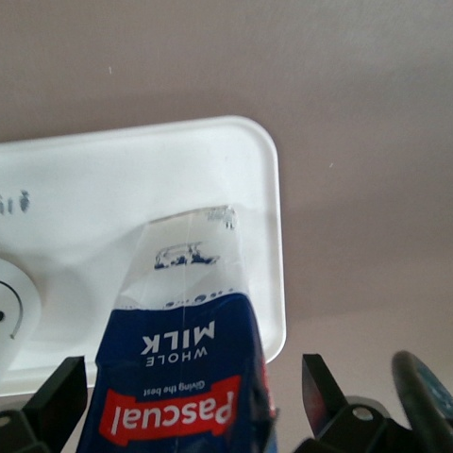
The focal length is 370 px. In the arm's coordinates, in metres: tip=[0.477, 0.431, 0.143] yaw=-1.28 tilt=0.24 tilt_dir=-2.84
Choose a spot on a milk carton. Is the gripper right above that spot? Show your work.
Milk carton: pixel (183, 368)
Where the gripper would land: (202, 241)
Error right in the picture ≈ -0.002 m
Error up in the picture ≈ 0.017 m, after correcting for the viewing angle (in raw pixels, the point is below the landing spot)
Picture right, in the arm's axes = (cos(yaw), sin(yaw)) = (cos(-1.28), sin(-1.28)) = (0.287, -0.958)
Picture up, in the arm's axes = (-sin(yaw), cos(yaw)) = (0.958, 0.287)
Move = error right × picture right + error up × picture up = -0.002 × (0.287, -0.958) + 0.017 × (0.958, 0.287) = (0.016, 0.007) m
Target = tip + move = (0.477, 0.431) + (0.016, 0.007) = (0.493, 0.438) m
Length of the move = √(0.016² + 0.007²) = 0.017 m
Lined up (within 0.02 m)? 0.017 < 0.02, so yes
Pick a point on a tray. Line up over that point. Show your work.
Tray: pixel (103, 180)
Where the gripper would land: (202, 241)
Error right in the picture ≈ -0.071 m
Error up in the picture ≈ 0.053 m
Picture right, in the arm's axes = (cos(yaw), sin(yaw)) = (cos(-1.28), sin(-1.28)) = (0.287, -0.958)
Picture up, in the arm's axes = (-sin(yaw), cos(yaw)) = (0.958, 0.287)
Move = error right × picture right + error up × picture up = -0.071 × (0.287, -0.958) + 0.053 × (0.958, 0.287) = (0.030, 0.083) m
Target = tip + move = (0.477, 0.431) + (0.030, 0.083) = (0.507, 0.514) m
Length of the move = √(0.030² + 0.083²) = 0.088 m
Already lined up (within 0.02 m)? 0.088 ≥ 0.02, so no
